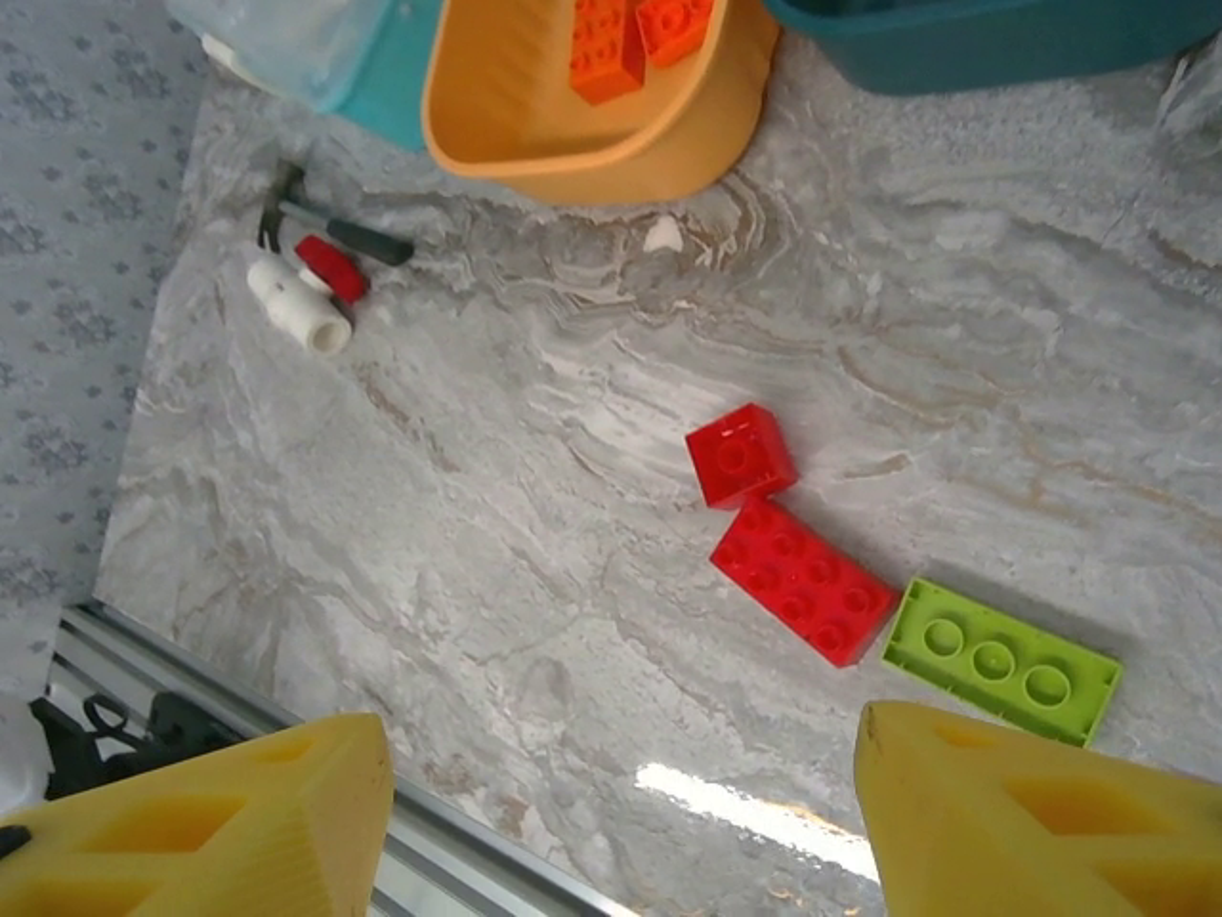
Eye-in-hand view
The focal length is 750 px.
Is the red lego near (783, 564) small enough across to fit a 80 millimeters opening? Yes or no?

yes

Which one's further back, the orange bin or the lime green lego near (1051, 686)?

the orange bin

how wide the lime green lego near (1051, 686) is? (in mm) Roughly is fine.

30 millimeters

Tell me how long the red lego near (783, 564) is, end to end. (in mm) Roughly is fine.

64 millimeters

